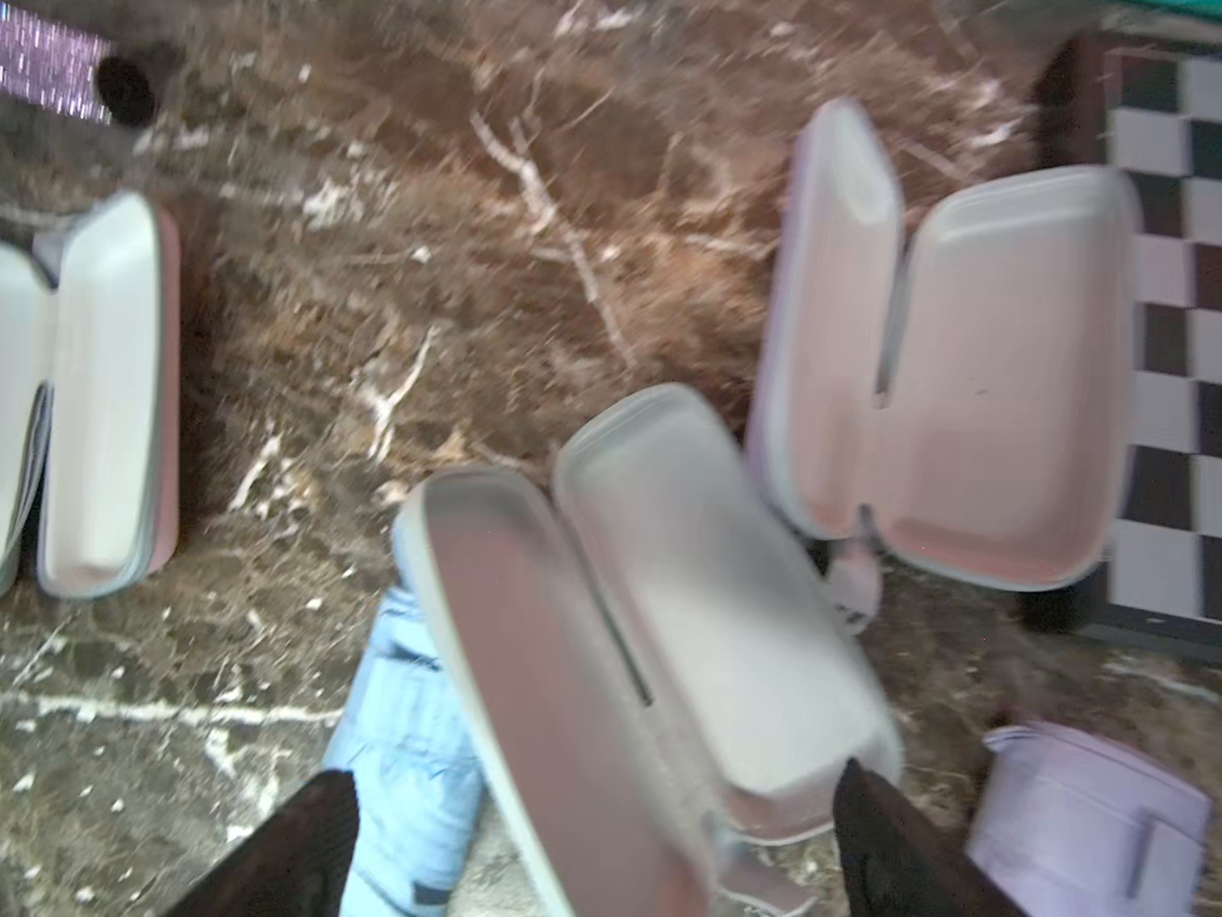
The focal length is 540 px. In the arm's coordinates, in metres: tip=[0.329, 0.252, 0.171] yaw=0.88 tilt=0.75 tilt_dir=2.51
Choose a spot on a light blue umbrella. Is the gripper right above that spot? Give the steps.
Light blue umbrella: at (403, 742)
Going straight down, the gripper lands at: (614, 711)
Offset right in the picture ≈ -0.080 m
Offset up in the picture ≈ -0.008 m
Picture right, in the arm's axes = (cos(yaw), sin(yaw)) = (cos(0.88), sin(0.88)) = (0.637, 0.771)
Picture up, in the arm's axes = (-sin(yaw), cos(yaw)) = (-0.771, 0.637)
Move = offset right × picture right + offset up × picture up = -0.080 × (0.637, 0.771) + (-0.008) × (-0.771, 0.637) = (-0.045, -0.067) m
New position = tip + move = (0.329, 0.252) + (-0.045, -0.067) = (0.284, 0.185) m
Length of the move = √((-0.045)² + (-0.067)²) = 0.081 m
Lined up (within 0.02 m)? 0.081 ≥ 0.02, so no
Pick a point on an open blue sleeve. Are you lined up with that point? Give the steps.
Open blue sleeve: at (646, 624)
Going straight down, the gripper lands at: (614, 711)
Offset right in the picture ≈ 0.014 m
Offset up in the picture ≈ 0.035 m
Picture right, in the arm's axes = (cos(yaw), sin(yaw)) = (cos(0.88), sin(0.88)) = (0.637, 0.771)
Picture up, in the arm's axes = (-sin(yaw), cos(yaw)) = (-0.771, 0.637)
Move = offset right × picture right + offset up × picture up = 0.014 × (0.637, 0.771) + 0.035 × (-0.771, 0.637) = (-0.018, 0.033) m
New position = tip + move = (0.329, 0.252) + (-0.018, 0.033) = (0.311, 0.285) m
Length of the move = √((-0.018)² + 0.033²) = 0.038 m
Lined up (within 0.02 m)? 0.038 ≥ 0.02, so no
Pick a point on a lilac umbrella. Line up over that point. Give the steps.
Lilac umbrella: at (1083, 833)
Going straight down, the gripper lands at: (614, 711)
Offset right in the picture ≈ 0.171 m
Offset up in the picture ≈ -0.034 m
Picture right, in the arm's axes = (cos(yaw), sin(yaw)) = (cos(0.88), sin(0.88)) = (0.637, 0.771)
Picture up, in the arm's axes = (-sin(yaw), cos(yaw)) = (-0.771, 0.637)
Move = offset right × picture right + offset up × picture up = 0.171 × (0.637, 0.771) + (-0.034) × (-0.771, 0.637) = (0.135, 0.110) m
New position = tip + move = (0.329, 0.252) + (0.135, 0.110) = (0.464, 0.362) m
Length of the move = √(0.135² + 0.110²) = 0.174 m
Already lined up (within 0.02 m)? 0.174 ≥ 0.02, so no
